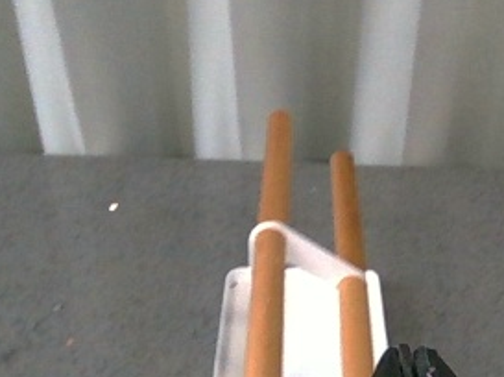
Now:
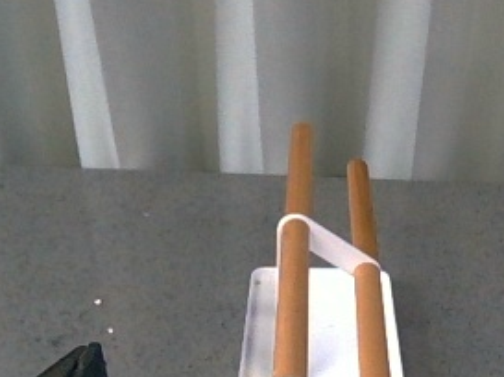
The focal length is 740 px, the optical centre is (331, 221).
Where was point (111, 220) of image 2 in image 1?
[75, 214]
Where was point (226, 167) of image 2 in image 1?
[201, 152]
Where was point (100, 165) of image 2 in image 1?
[64, 151]
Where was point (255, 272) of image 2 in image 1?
[231, 273]
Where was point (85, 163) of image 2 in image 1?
[48, 148]
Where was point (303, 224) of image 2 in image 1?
[279, 234]
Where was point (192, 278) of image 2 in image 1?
[162, 279]
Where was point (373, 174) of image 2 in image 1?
[361, 162]
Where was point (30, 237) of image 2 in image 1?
out of view
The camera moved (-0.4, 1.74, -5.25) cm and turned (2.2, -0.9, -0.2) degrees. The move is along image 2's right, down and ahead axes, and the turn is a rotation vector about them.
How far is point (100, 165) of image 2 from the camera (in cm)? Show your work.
In image 1: (64, 151)
Lens distortion: small
Without the rotation = (64, 151) rotated by (-2.2, 0.9, 0.2) degrees = (78, 179)
Parallax in x = 78 - 100 = -22 px
Pixels from centre = 78 - 331 = -253 px
Depth = (focal length * move right - pixels from centre * move ahead) / parallax = (740 * (-0.4) - (-253) * (-5.25)) / (-22) = (-296 - 1328.25) / (-22) = -1624.25 / (-22) = 73.8 cm
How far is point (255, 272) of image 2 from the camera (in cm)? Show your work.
In image 1: (231, 273)
Lens distortion: small
Without the rotation = (231, 273) rotated by (-2.2, 0.9, 0.2) degrees = (242, 301)
Parallax in y = 301 - 272 = 29 px
Pixels from centre = 301 - 221 = 80 px
Depth = (focal length * move down - pixels from centre * move ahead) / parallax = (740 * 1.74 - 80 * (-5.25)) / 29 = (1287.6 - (-420)) / 29 = 1707.6 / 29 = 58.9 cm
